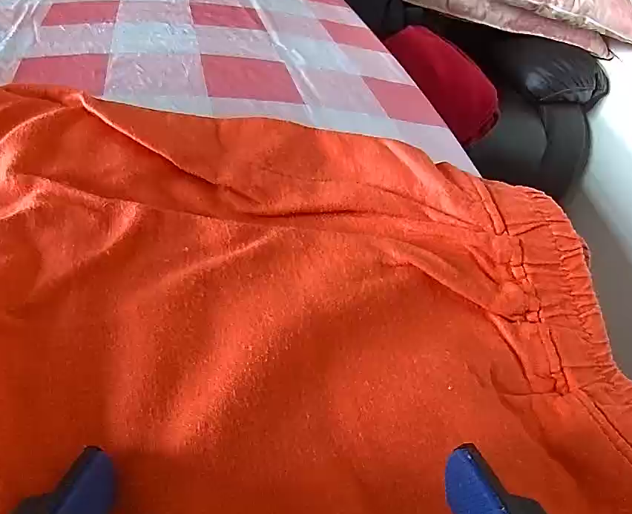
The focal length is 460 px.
(1) What's the as-the-crow-flies distance from point (456, 171) to point (220, 443), in millimetres? A rough figure will do.
Solution: About 154 mm.
(2) Tell me the distance between point (561, 498) and point (553, 494). Measure in millimetres. A rough figure will do.
Solution: Roughly 4 mm.
(3) How far back from the lens is point (456, 171), in millimetres? A rough figure will do.
Solution: 198 mm, roughly.
(4) Okay, point (162, 118) versus point (220, 443): which one's closer to the camera?
Solution: Point (220, 443) is closer.
(5) Which one's further back, point (269, 112) or point (26, 340)?
Solution: Looks like point (269, 112).
(6) depth from camera for point (553, 494)
Measure in millimetres. A rough figure will do.
Solution: Maybe 118 mm.
